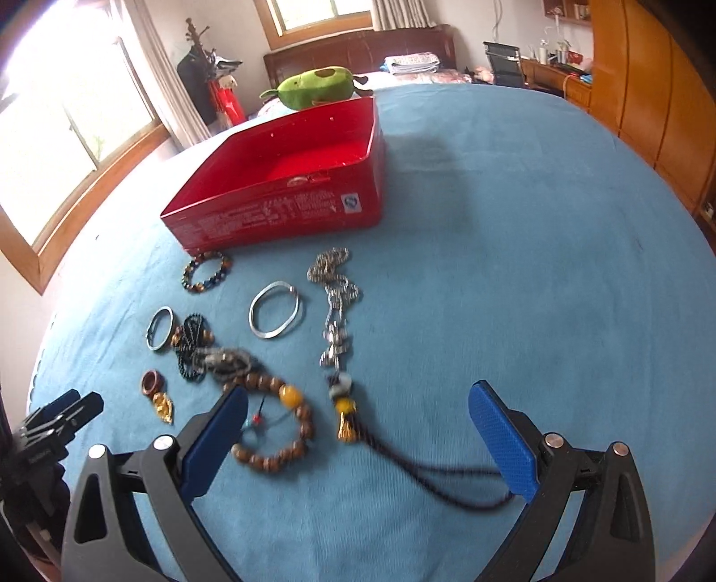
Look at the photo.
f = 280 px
> what depth is point (343,136) at
Point (343,136) has a depth from the camera of 37.0 centimetres.
> Please report how much more distance separates the camera from point (179,129) than from point (275,138).
Subtracting the depth of point (275,138) from that of point (179,129) gives 101.4 centimetres.
> Which one is closer up, point (398,392) or point (305,162)?
Looking at point (398,392) and point (305,162), what sits nearer the lens is point (398,392).
> Tell me the distance from the viewpoint to point (138,426).
The estimated depth of point (138,426) from the camera is 18.2 centimetres.
> Camera distance of point (321,409)?
From where the picture was taken, point (321,409) is about 16.9 centimetres away.
